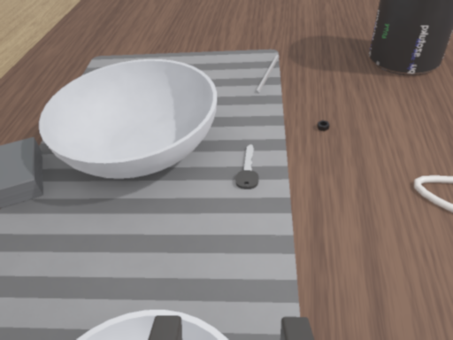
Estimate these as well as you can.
Input: In gripper coordinates, how is the bowl seen at (x=130, y=118) offset from the fingertips (millimetres)? Leave out the unit. Count left and down and forward as positive.
Output: +98, -28, +273
Input: Is 550 mm more than the distance from the fingertips to the driver bit? Reply YES or NO.
Output: YES
Input: to point at the can how must the gripper move in left right and up down
Use millimetres. Leave out the unit. Count left and down as positive.
Output: -171, -104
Input: find the forward offset of the key from the fingertips along the gripper's pointing direction
Use millimetres. Leave out the unit.
Output: 200
